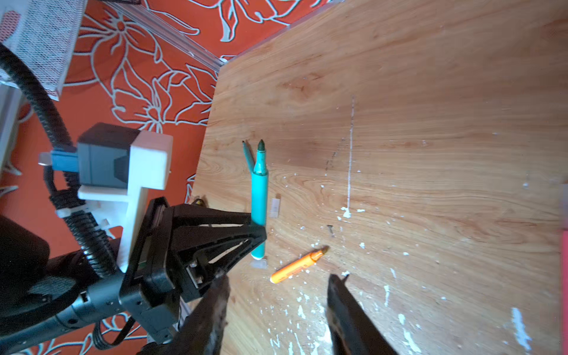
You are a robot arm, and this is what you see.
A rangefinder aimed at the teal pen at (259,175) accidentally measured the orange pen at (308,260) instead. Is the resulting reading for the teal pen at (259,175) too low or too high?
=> Too high.
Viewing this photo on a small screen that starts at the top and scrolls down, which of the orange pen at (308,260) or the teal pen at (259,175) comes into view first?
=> The teal pen.
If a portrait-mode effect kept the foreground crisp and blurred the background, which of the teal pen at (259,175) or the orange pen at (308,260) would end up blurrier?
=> The orange pen.
